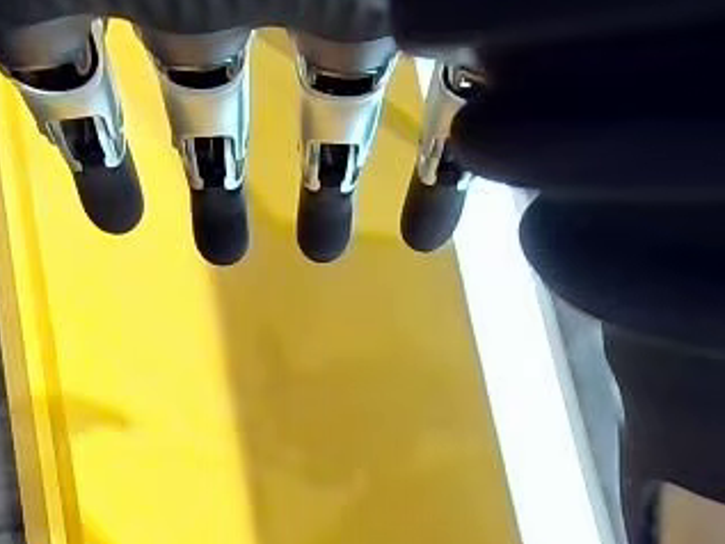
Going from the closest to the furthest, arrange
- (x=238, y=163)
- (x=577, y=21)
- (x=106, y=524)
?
1. (x=577, y=21)
2. (x=238, y=163)
3. (x=106, y=524)

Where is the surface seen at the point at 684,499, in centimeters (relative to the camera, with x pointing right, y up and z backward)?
(4.4, -3.1, -9.2)

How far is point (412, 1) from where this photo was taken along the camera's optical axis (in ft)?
0.21

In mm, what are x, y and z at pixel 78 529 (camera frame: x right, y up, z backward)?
(-161, -146, -376)

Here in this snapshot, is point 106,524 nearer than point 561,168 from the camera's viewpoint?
No

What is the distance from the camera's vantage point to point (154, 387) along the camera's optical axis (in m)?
0.43

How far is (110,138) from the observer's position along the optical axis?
142mm

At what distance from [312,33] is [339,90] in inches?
1.49

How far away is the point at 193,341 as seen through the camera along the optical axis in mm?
452

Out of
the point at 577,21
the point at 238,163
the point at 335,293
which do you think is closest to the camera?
the point at 577,21

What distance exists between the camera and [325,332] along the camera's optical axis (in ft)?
1.73

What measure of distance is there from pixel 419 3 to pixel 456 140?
13 millimetres

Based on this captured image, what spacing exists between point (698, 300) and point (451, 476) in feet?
1.75

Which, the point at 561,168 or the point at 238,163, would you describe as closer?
the point at 561,168

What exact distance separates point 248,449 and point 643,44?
431 millimetres

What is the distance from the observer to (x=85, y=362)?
1.336 ft

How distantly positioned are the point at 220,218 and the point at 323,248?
2.7cm

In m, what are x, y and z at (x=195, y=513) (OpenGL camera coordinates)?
(-0.105, -0.151, -0.415)

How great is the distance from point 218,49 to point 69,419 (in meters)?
0.33

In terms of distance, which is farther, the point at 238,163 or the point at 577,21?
the point at 238,163

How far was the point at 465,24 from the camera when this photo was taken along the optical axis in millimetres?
61

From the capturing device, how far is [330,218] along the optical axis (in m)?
0.17

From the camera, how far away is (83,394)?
40.1cm
